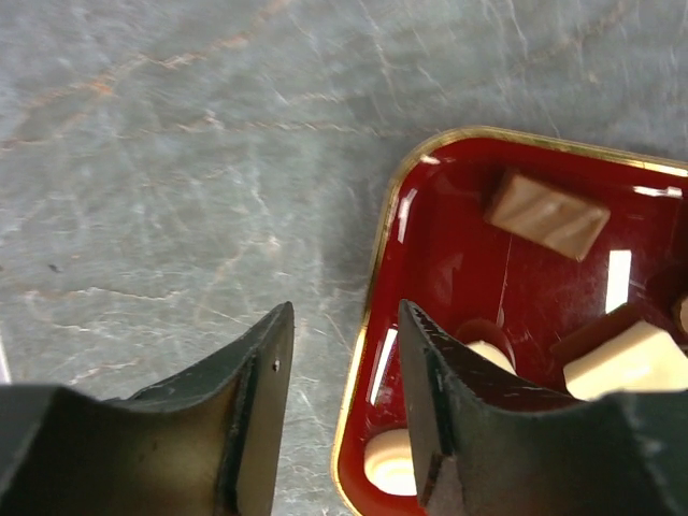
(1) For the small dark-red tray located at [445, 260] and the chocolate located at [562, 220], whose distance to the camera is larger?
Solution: the small dark-red tray
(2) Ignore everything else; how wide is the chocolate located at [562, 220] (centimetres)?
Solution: 1.9 centimetres
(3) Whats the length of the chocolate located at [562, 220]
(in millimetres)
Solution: 34 millimetres
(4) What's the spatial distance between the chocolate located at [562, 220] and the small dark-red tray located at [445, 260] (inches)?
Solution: 1.7 inches
